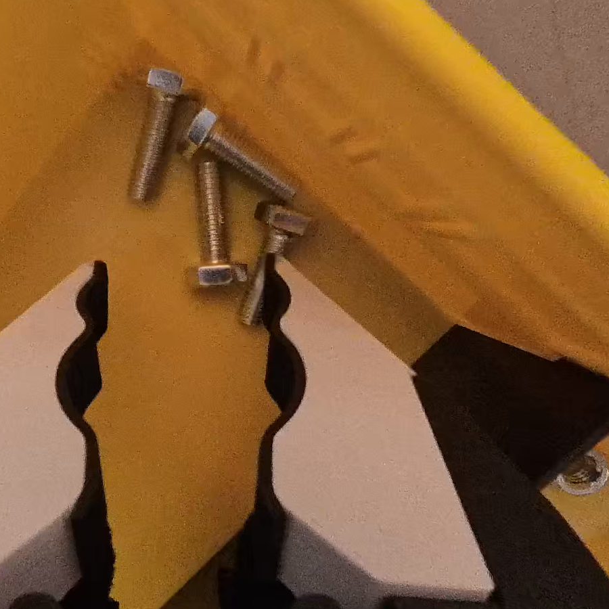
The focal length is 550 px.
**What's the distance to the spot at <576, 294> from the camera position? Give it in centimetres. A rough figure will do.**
11 centimetres.

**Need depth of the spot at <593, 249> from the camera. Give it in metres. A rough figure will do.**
0.09 metres.

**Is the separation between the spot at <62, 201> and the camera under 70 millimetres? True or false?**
False.

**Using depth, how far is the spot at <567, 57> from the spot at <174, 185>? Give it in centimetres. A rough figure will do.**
12 centimetres.

